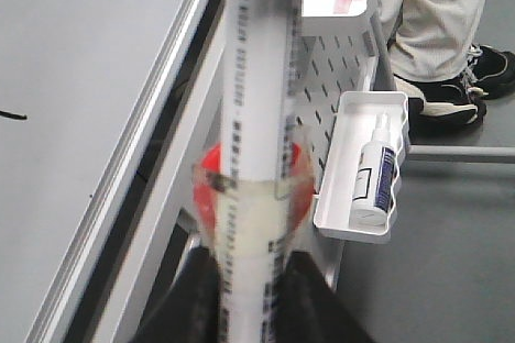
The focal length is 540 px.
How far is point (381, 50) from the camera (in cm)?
86.0
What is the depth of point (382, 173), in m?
0.616
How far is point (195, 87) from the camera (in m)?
0.387
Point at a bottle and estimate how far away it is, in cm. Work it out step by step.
Location: (376, 163)
Edge pixels: (358, 166), (393, 172)
Span in the image = sqrt((393 - 358)**2 + (172 - 166)**2) = 36 px
True span ~ 3.9 cm
Distance = focal length * true span / span in the image = 540 * 3.9 / 36 = 58.5 cm
